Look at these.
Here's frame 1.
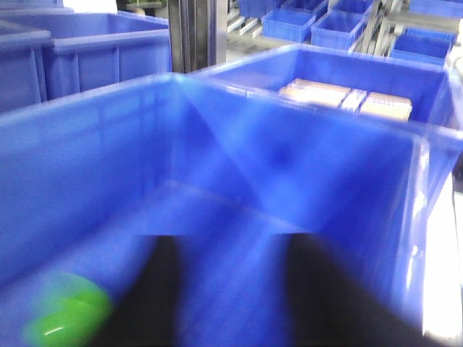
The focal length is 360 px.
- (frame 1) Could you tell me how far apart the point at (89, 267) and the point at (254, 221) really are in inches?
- Measured point to point, the point at (89, 267) and the point at (254, 221) are 7.9 inches apart.
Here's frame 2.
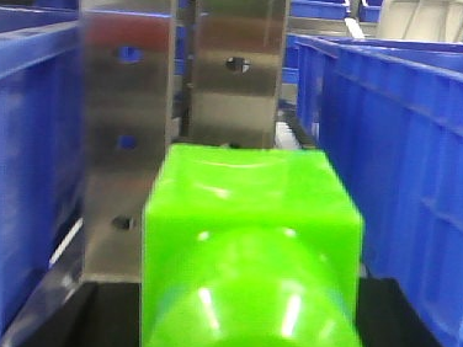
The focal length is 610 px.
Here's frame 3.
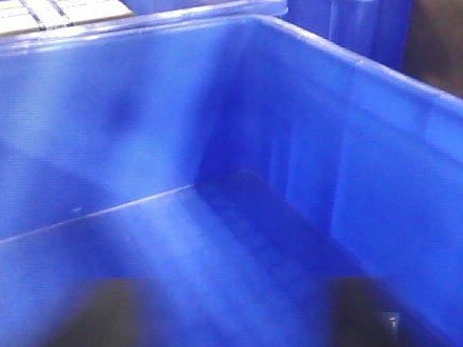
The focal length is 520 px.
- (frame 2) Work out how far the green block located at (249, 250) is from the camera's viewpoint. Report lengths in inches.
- Looking through the camera, the green block located at (249, 250) is about 3.4 inches away.
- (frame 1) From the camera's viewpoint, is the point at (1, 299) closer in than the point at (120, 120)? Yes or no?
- yes
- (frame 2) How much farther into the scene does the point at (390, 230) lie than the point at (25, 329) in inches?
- Compared with the point at (25, 329), the point at (390, 230) is farther from the lens by 3.9 inches.
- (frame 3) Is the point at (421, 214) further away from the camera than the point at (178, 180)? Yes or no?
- no
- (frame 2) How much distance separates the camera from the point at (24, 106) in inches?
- Along the camera's viewing axis, the point at (24, 106) is 12.0 inches out.
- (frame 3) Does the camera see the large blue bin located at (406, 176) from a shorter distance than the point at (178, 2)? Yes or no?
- yes
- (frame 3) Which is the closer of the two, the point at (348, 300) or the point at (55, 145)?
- Between the point at (348, 300) and the point at (55, 145), the one more in the foreground is the point at (348, 300).
